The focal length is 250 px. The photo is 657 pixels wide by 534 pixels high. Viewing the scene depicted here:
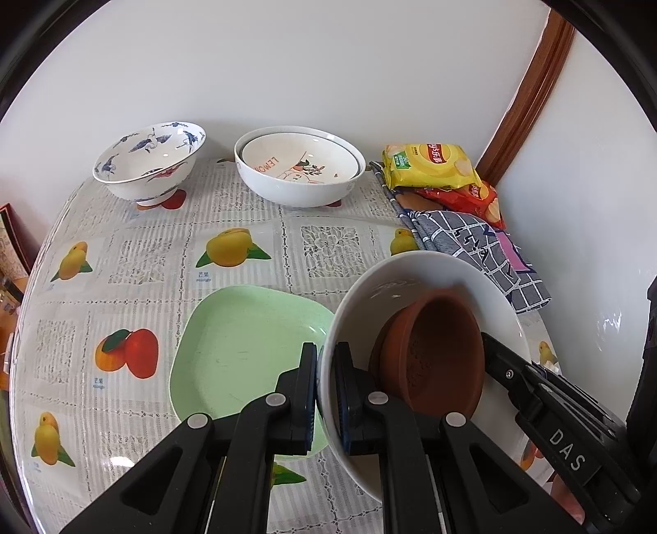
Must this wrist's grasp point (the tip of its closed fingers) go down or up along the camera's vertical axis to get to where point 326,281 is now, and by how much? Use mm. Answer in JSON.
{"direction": "up", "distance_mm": 40}

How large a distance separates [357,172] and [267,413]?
13.67 inches

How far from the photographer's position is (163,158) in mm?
321

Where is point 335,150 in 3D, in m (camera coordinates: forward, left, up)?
(0.387, -0.018, 0.230)

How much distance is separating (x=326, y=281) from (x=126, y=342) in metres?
0.237

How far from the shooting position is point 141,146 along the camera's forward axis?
0.292m

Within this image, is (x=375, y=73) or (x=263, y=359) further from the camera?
(x=375, y=73)

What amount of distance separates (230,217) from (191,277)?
105mm

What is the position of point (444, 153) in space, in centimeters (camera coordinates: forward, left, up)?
(38.5, -22.2, 24.5)

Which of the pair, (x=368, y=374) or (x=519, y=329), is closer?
(x=368, y=374)

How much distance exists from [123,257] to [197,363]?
0.184 m

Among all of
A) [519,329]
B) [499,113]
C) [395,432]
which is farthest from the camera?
[499,113]

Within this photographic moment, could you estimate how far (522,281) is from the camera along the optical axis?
1.167ft

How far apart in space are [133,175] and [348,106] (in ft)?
1.308

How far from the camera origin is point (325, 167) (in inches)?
15.73

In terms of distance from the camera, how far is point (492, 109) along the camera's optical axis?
404 mm

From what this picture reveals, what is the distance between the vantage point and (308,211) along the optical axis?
357 mm

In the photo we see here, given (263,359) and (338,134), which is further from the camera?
(338,134)

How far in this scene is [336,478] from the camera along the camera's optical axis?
181 millimetres

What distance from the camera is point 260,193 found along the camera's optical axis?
0.311m

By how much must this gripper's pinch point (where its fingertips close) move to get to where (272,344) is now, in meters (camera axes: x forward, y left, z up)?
(0.095, 0.047, -0.018)

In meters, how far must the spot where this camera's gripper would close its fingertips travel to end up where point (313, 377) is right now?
0.042

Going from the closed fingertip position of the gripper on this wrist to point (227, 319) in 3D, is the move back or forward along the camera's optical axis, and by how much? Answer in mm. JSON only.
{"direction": "forward", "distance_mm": 92}

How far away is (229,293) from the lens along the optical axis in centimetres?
21.8

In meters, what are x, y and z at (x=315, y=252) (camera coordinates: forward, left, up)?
(0.316, 0.011, 0.042)

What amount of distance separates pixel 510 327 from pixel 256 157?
39.6 cm

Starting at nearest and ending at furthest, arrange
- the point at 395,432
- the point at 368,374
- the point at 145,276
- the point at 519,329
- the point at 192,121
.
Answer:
the point at 395,432, the point at 368,374, the point at 519,329, the point at 145,276, the point at 192,121
